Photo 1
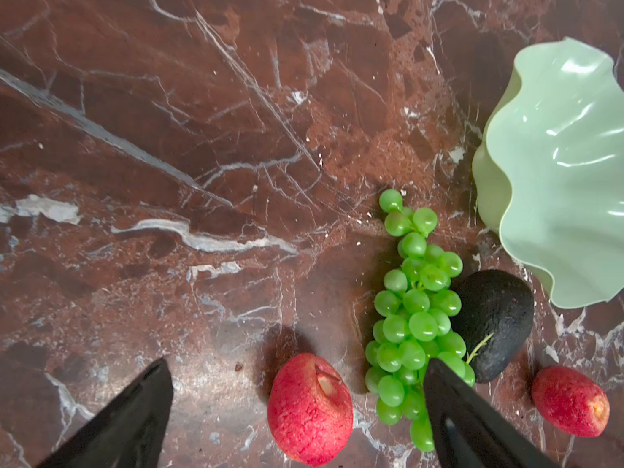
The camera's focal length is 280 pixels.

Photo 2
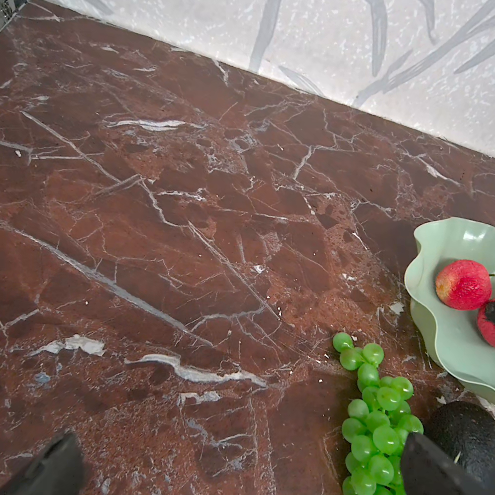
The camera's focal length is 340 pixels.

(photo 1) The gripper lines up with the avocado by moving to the right.
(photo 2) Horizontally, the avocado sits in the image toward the right.
